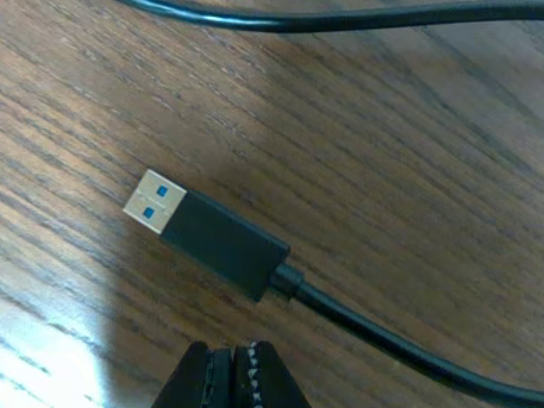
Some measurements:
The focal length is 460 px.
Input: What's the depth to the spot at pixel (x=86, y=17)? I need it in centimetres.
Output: The camera is 11.3 centimetres from the spot at pixel (x=86, y=17).
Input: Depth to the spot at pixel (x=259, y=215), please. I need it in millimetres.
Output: 118 millimetres.
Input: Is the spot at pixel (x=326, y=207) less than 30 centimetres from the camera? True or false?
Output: True.
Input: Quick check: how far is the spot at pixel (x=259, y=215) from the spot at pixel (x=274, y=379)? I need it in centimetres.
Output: Approximately 5.0 centimetres.
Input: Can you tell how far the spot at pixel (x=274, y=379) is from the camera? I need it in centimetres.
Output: About 7.5 centimetres from the camera.
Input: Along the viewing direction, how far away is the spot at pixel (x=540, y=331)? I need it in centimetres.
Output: It's 13.1 centimetres away.
